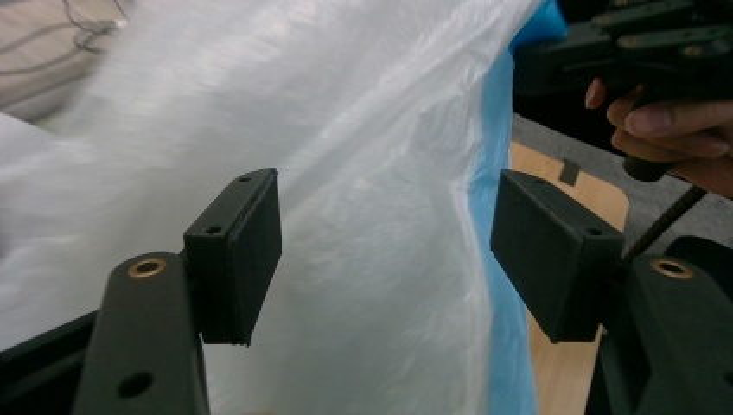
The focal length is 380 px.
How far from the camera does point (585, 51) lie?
6.47 inches

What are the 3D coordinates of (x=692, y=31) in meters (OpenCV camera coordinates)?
(0.141, -0.075, 0.160)

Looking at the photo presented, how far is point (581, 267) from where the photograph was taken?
0.246 feet

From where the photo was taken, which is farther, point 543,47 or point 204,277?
point 543,47

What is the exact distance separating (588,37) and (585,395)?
281 mm

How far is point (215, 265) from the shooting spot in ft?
0.241

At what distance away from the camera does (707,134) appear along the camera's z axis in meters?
0.194

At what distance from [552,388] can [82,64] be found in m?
2.024

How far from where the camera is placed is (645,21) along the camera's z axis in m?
0.172

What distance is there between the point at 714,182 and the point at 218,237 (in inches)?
10.87

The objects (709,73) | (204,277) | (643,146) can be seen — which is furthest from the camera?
(643,146)

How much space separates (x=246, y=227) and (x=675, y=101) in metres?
0.202

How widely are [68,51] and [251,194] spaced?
2131 mm

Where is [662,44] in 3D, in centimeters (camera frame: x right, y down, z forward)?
(12.6, -6.9, 15.7)

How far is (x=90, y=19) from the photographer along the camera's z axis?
1.814 meters

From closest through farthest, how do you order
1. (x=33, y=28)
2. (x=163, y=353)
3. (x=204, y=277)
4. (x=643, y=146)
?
1. (x=163, y=353)
2. (x=204, y=277)
3. (x=643, y=146)
4. (x=33, y=28)

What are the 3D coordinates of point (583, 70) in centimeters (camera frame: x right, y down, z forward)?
(9.8, -6.1, 16.6)

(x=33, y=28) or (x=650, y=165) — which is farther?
(x=33, y=28)

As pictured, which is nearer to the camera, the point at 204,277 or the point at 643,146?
the point at 204,277

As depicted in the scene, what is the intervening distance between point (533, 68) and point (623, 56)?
0.119ft

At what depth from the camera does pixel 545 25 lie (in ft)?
0.534

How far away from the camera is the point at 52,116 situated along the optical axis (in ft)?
4.495

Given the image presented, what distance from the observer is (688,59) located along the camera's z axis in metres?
0.152
